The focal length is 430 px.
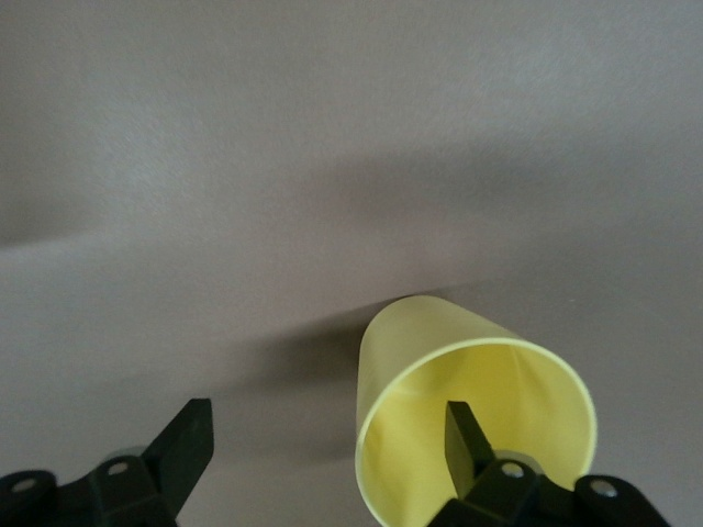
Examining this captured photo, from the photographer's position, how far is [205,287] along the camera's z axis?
0.194 m

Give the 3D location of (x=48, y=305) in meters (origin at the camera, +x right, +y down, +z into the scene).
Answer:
(-0.137, 0.017, 0.189)

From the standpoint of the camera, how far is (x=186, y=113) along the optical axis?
0.584 ft

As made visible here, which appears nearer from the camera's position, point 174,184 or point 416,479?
point 416,479

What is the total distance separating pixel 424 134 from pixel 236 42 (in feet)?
0.287

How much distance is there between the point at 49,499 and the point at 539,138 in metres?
0.214

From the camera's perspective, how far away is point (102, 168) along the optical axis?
0.589 ft

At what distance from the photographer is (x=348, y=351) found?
20.7cm

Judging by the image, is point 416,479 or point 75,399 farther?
point 75,399

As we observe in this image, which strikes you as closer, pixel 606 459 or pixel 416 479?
pixel 416 479

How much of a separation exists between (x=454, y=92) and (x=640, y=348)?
0.164 m

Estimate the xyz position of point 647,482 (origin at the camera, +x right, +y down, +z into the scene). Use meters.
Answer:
(0.166, 0.122, 0.240)

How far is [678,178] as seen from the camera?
20.3 cm

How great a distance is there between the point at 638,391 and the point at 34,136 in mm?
314

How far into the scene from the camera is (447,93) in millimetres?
185

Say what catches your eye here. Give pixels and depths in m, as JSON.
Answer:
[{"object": "cup", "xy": [439, 342], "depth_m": 0.130}]

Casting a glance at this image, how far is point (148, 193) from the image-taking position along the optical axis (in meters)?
0.183

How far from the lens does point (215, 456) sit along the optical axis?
212mm
